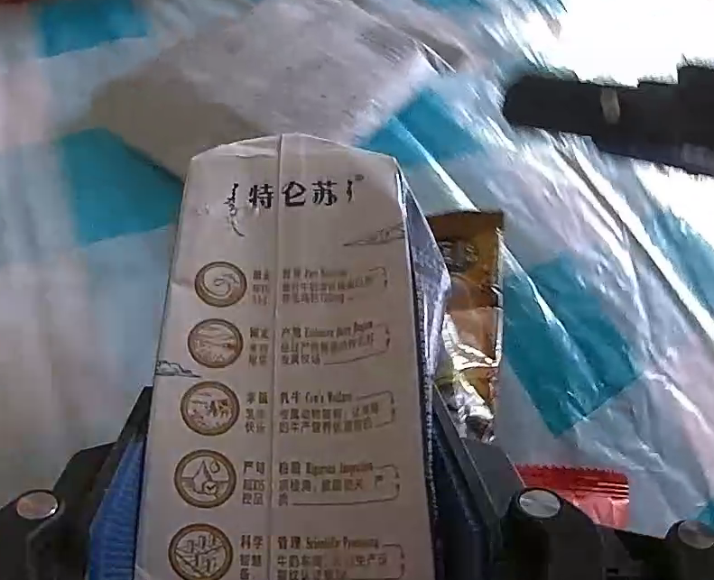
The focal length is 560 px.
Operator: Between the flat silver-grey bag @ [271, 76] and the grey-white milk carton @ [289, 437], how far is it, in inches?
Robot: It's about 6 inches.
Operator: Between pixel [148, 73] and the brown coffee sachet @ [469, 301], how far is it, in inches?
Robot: It's about 6 inches.
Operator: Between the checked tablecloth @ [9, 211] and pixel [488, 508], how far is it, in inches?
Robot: It's about 6 inches.
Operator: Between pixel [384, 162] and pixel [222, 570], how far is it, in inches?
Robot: It's about 4 inches.
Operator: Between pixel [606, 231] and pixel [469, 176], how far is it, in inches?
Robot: It's about 3 inches.
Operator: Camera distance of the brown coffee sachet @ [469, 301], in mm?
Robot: I'd estimate 166 millimeters.
